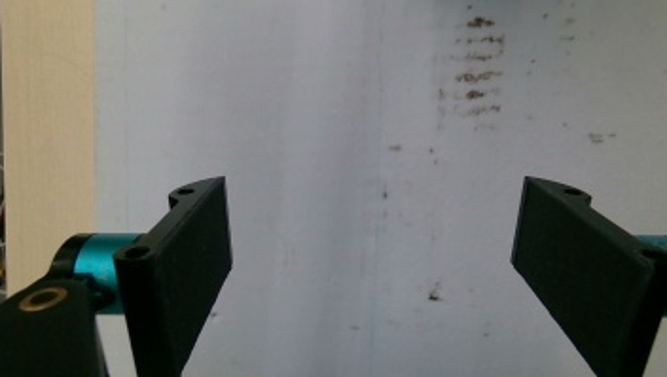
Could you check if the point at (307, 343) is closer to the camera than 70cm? yes
